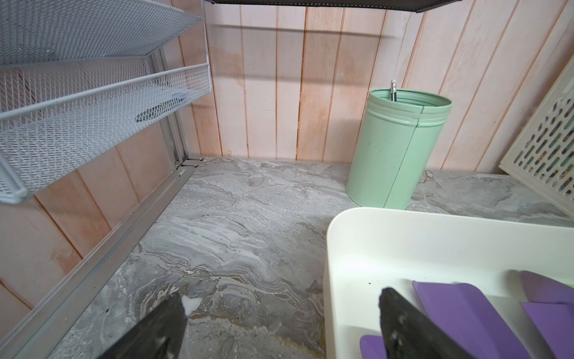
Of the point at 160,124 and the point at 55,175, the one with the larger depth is the point at 160,124.
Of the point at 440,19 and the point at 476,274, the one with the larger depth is the point at 440,19.
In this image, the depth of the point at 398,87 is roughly 39.4cm.
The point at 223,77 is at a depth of 41.7cm.
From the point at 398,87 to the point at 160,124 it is 48.1cm.
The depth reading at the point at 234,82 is 42.0cm.
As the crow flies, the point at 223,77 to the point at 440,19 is 40.1cm.
